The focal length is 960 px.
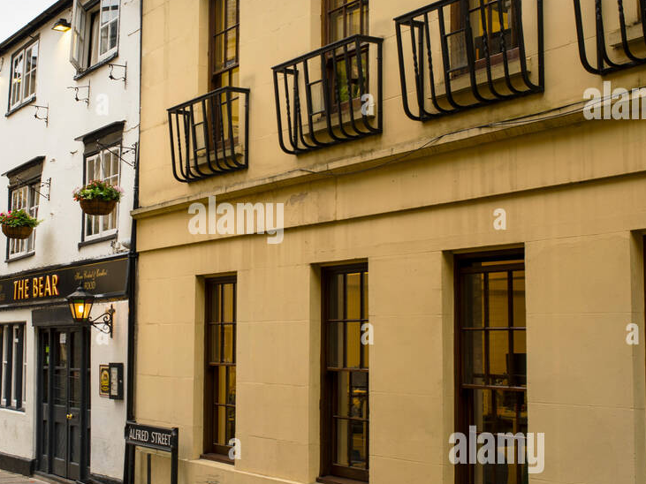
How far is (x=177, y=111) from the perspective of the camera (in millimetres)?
11865

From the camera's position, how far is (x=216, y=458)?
11.3 meters

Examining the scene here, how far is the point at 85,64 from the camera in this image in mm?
14999

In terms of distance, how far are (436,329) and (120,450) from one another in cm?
633

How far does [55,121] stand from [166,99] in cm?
419

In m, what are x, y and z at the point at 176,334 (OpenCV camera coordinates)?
(-1.85, 1.17, 12.02)

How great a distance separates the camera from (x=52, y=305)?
603 inches

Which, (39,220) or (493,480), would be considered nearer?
(493,480)

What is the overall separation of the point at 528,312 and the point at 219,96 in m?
5.11

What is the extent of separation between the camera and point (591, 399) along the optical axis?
706 cm

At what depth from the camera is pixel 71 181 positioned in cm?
1520

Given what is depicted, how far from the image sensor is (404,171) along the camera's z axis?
881 centimetres

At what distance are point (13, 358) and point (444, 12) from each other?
11.7 m

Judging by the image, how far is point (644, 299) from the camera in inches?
273

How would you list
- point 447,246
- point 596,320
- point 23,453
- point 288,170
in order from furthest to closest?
point 23,453, point 288,170, point 447,246, point 596,320

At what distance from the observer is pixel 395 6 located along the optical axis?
9.03 m

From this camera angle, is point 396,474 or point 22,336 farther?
point 22,336

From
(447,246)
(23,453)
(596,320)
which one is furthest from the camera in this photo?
(23,453)

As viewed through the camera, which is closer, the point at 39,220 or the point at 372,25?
the point at 372,25

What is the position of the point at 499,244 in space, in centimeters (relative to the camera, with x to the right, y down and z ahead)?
(142, 2, 793)

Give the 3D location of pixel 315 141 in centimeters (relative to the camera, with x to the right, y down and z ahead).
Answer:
(-9, -101, 976)

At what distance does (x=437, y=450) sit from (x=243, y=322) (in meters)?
3.31

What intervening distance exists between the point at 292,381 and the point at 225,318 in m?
1.82
